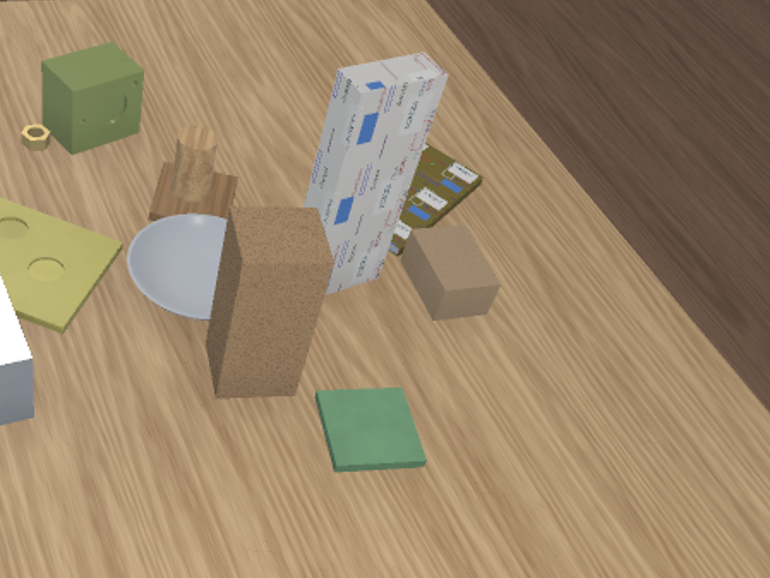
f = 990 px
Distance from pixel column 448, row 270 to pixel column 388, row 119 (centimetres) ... 19
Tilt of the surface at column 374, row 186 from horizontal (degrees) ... 90
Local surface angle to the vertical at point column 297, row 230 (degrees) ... 90
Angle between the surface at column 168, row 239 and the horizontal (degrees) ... 38
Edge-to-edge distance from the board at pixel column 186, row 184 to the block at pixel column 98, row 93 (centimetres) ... 6
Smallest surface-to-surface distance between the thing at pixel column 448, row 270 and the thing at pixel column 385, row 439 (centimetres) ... 11
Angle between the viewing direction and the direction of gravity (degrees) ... 48
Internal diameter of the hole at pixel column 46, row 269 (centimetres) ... 3
